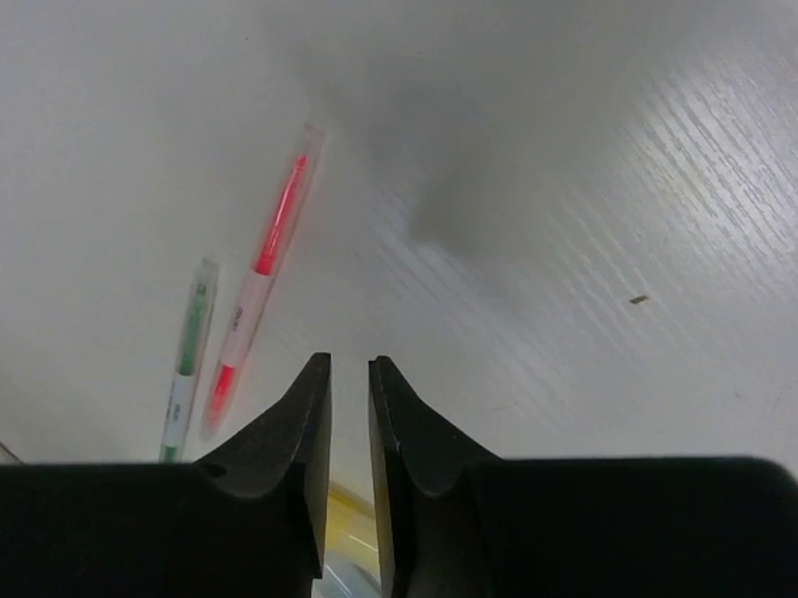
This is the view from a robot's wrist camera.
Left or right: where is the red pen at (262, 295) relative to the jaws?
Left.
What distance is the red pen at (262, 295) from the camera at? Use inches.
The red pen at (262, 295) sits about 8.1 in away.
